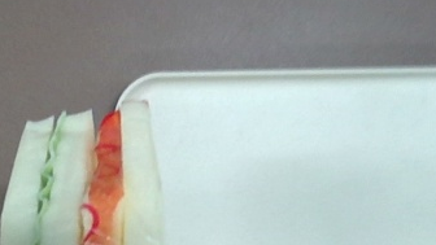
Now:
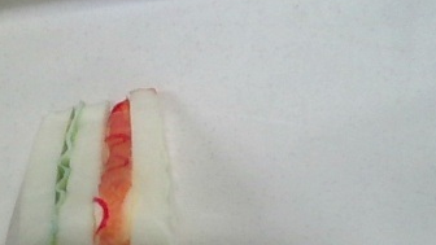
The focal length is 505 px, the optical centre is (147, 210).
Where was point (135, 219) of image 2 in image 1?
moved
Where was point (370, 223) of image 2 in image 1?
[342, 218]
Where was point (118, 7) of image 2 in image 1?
[221, 90]
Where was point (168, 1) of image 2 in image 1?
[248, 90]
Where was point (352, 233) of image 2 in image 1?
[332, 223]
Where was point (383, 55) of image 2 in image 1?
[356, 130]
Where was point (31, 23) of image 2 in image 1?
[171, 94]
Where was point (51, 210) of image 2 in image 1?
moved
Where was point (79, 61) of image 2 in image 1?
[196, 118]
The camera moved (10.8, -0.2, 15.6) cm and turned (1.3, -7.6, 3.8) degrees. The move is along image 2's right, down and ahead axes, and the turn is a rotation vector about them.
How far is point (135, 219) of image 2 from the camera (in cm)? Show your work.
Same point in image 1: it moved, so can't triangulate
Estimated depth ≈ 14.8 cm
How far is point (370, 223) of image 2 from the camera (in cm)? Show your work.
Same point in image 1: (342, 218)
Lens distortion: small
Without the rotation = (342, 218) rotated by (-1.3, 7.6, -3.8) degrees = (424, 214)
Shift in x = 424 - 370 = 54 px
Pixels from centre = 424 - 147 = 277 px
Depth = (focal length × move right - pixels from centre × move ahead) / shift = (505 × 10.8 - 277 × 15.6) / 54 = (5454 - 4321.2) / 54 = 1132.8 / 54 = 21.0 cm
